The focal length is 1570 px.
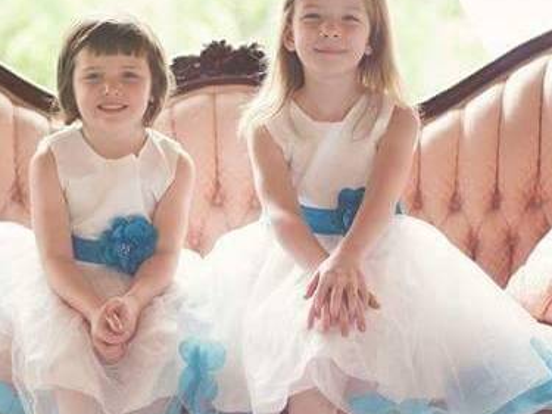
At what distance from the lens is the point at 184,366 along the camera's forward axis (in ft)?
7.89

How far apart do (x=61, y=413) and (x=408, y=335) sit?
54cm

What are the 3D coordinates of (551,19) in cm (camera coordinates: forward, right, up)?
(385, 67, 45)

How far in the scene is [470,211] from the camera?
3123 mm

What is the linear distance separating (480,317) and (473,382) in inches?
4.6

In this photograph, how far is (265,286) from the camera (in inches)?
100

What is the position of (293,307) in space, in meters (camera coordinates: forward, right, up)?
(2.44, 0.03, -0.16)

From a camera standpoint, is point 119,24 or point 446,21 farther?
point 446,21

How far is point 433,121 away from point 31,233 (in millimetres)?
872

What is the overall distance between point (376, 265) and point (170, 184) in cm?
38

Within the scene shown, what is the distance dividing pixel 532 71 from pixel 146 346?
1167 millimetres

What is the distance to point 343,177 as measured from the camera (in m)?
2.62

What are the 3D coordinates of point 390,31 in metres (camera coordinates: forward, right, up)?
(2.70, 0.20, 0.30)

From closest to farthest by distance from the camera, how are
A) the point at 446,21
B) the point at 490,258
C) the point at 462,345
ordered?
the point at 462,345 → the point at 490,258 → the point at 446,21

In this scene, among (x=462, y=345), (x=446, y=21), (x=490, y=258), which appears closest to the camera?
(x=462, y=345)

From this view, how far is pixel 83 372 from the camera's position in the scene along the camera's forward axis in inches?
91.9

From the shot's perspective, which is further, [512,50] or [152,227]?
[512,50]

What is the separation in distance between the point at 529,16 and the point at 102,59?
62.3 inches

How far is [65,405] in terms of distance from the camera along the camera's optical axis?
2334 mm

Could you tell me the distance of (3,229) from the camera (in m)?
2.80

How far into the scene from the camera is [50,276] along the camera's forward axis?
2489mm

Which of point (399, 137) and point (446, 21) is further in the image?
point (446, 21)

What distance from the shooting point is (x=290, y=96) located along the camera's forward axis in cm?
273
